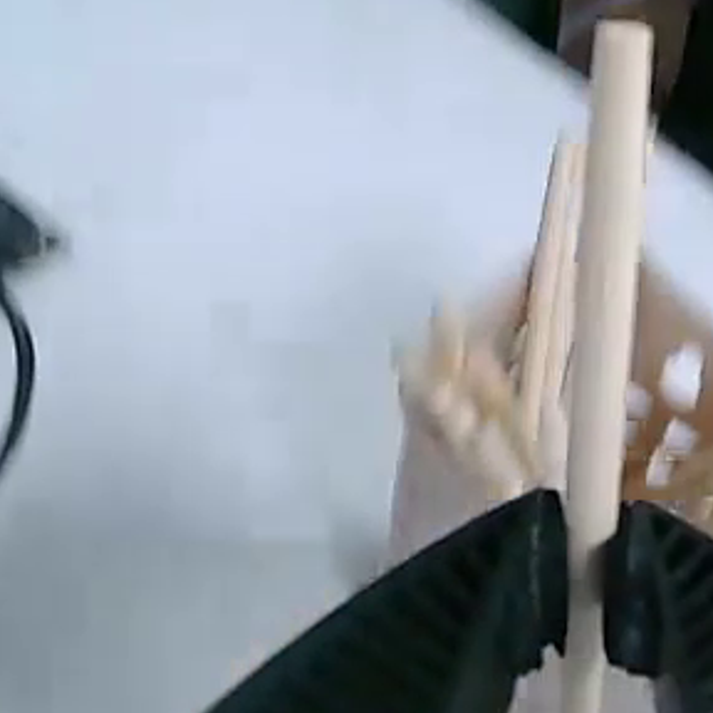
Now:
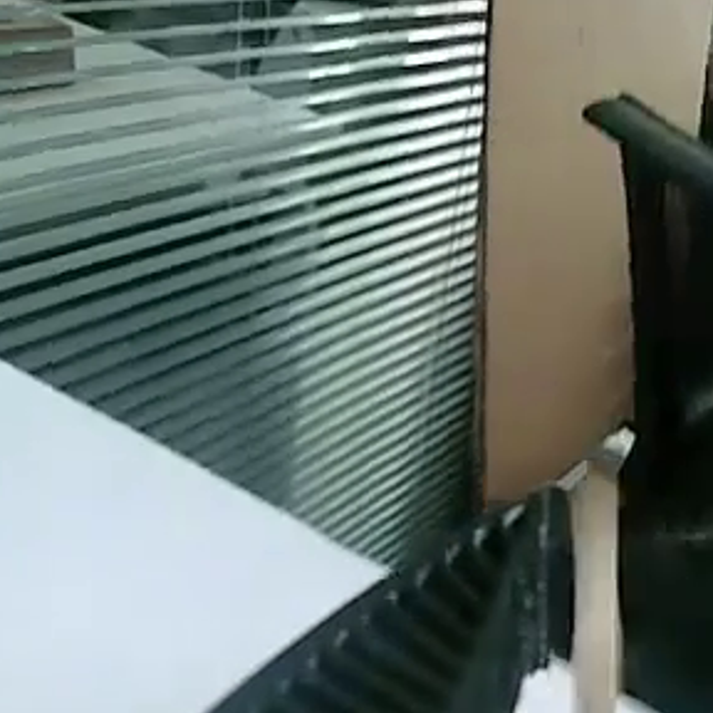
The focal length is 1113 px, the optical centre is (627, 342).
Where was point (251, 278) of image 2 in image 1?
out of view
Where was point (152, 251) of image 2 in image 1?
out of view
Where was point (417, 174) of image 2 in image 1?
out of view
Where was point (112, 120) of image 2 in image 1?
out of view
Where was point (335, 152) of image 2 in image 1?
out of view
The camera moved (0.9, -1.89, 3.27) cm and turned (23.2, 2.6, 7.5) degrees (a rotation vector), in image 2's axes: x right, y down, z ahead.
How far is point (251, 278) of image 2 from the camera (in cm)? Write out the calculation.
In image 1: out of view, so can't triangulate
Depth ≈ 94.6 cm
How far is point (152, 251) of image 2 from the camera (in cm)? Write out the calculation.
In image 1: out of view, so can't triangulate
Depth ≈ 85.3 cm
